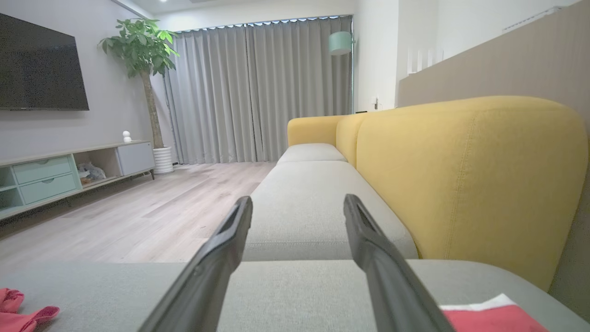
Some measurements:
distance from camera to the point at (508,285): 37.4 centimeters.
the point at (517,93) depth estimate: 65.0 centimeters.
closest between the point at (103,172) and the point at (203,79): The point at (103,172).
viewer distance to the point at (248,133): 361.0 centimeters.
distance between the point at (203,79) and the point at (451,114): 371.0 centimeters.
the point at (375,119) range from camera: 119.2 centimeters.
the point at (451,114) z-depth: 53.6 centimeters.
